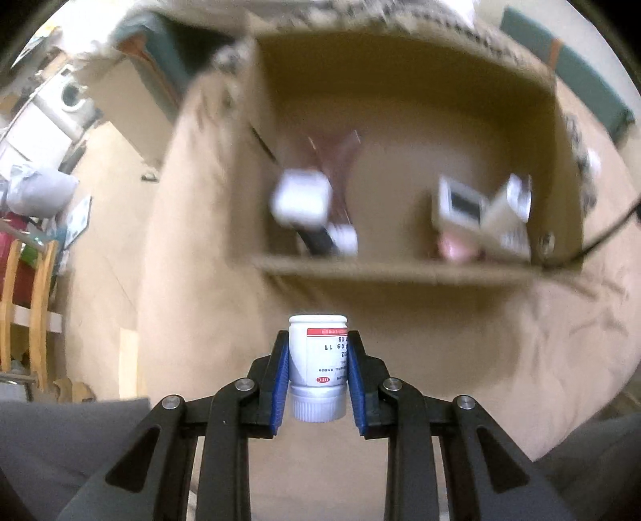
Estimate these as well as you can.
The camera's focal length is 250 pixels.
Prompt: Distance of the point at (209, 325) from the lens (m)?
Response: 0.210 m

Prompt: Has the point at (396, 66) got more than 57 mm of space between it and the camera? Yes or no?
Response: Yes

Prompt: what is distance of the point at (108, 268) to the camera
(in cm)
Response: 77.4 cm

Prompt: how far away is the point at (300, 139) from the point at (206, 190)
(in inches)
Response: 4.8 in

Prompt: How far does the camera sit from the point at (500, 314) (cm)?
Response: 19.6 cm

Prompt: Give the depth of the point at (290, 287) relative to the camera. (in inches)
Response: 8.4 in

